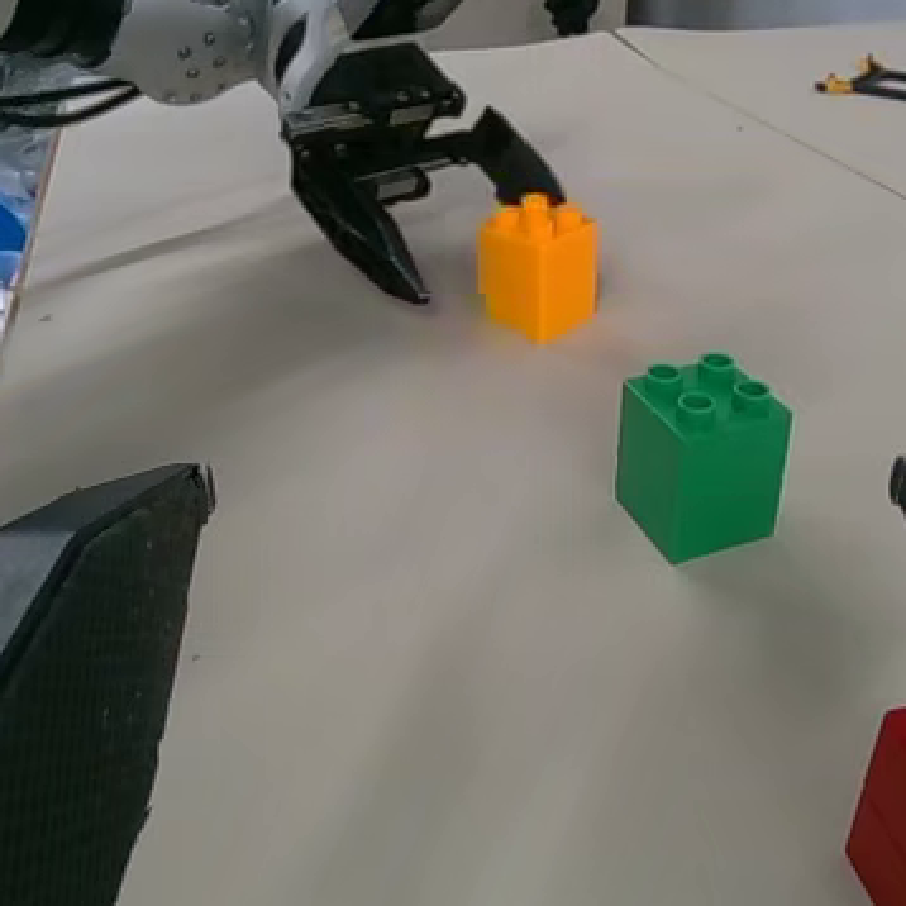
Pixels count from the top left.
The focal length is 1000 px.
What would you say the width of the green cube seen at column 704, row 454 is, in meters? ~0.043 m
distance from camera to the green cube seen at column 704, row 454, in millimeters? ~243 mm
